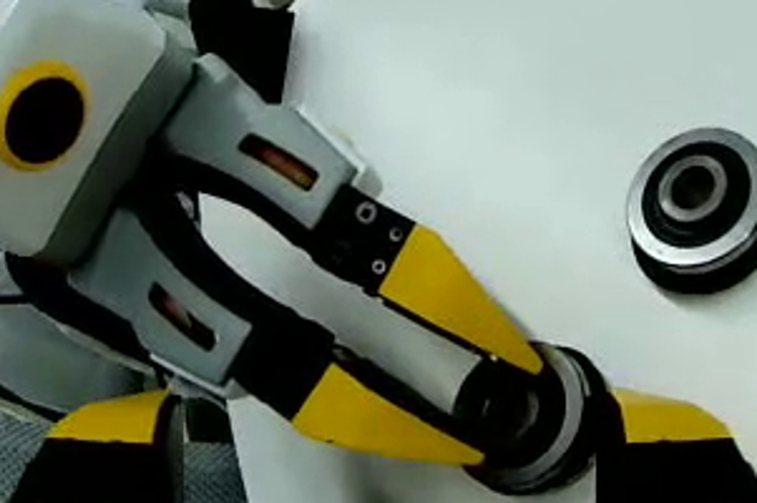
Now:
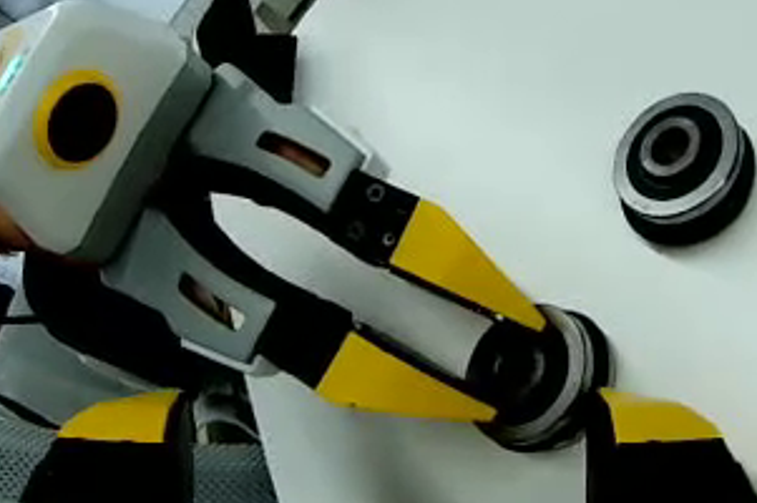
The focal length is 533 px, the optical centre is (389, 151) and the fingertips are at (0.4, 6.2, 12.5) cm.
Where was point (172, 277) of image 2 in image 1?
[142, 287]
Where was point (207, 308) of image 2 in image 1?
[179, 323]
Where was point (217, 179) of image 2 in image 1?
[197, 180]
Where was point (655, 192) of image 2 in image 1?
[671, 237]
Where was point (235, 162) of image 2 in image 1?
[214, 165]
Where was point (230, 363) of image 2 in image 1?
[202, 383]
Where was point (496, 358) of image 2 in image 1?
[485, 400]
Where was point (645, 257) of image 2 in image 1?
[653, 302]
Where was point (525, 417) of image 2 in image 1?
[515, 462]
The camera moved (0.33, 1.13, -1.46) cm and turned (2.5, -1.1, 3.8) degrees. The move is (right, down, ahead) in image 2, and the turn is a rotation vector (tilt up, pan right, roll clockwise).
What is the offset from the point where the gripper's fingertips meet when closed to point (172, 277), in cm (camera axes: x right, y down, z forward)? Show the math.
Same point in image 1: (142, 287)
Lens distortion: too large to triangulate
Depth ≈ 15.0 cm
Right of the camera ≈ -6.6 cm
Down from the camera ≈ 3.9 cm
From the fingertips = (right, down, depth) - fingertips = (-6.6, 3.9, 15.0) - (0.4, 6.2, 12.5) = (-7.0, -2.3, 2.5) cm
Is that point where the fingertips would close? no
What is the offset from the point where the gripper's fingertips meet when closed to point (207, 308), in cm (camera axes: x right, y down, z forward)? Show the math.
Same point in image 1: (179, 323)
Lens distortion: too large to triangulate
Depth ≈ 14.9 cm
Right of the camera ≈ -5.5 cm
Down from the camera ≈ 4.7 cm
From the fingertips = (right, down, depth) - fingertips = (-5.5, 4.7, 14.9) - (0.4, 6.2, 12.5) = (-5.9, -1.5, 2.4) cm
Is that point where the fingertips would close? no
